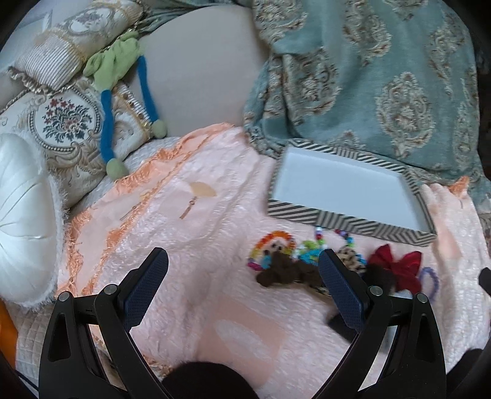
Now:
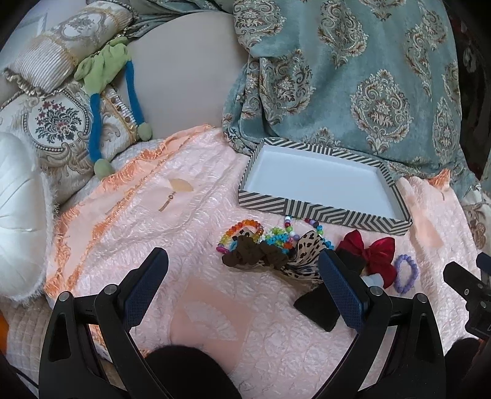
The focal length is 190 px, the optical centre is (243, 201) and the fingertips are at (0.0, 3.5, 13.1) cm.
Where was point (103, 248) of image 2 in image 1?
[120, 259]
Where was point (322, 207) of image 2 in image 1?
[355, 219]
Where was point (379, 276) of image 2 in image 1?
[408, 292]
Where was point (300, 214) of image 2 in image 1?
[332, 225]
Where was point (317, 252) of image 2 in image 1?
[352, 268]
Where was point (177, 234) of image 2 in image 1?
[203, 247]
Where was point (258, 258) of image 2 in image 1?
[294, 277]
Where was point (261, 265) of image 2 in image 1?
[295, 282]
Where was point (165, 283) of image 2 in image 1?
[192, 301]
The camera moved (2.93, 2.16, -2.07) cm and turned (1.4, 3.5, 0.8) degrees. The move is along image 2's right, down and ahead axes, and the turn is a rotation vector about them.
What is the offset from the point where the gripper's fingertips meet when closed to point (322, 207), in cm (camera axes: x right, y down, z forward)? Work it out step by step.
In image 1: (355, 219)
Lens distortion: too large to triangulate
Depth by eye ≈ 27.5 cm
Right of the camera ≈ 12.3 cm
Down from the camera ≈ 0.9 cm
From the fingertips = (right, down, depth) - fingertips = (12.3, 0.9, 27.5) - (0.0, 3.5, 13.1) = (12.3, -2.6, 14.4) cm
Between the fingers? no
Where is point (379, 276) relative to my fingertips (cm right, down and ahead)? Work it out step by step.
In image 1: (408, 292)
Lens distortion: too large to triangulate
Depth by eye ≈ 17.5 cm
Right of the camera ≈ 16.9 cm
Down from the camera ≈ 9.3 cm
From the fingertips = (right, down, depth) - fingertips = (16.9, 9.3, 17.5) - (0.0, 3.5, 13.1) = (16.9, 5.8, 4.4) cm
Between the fingers? no
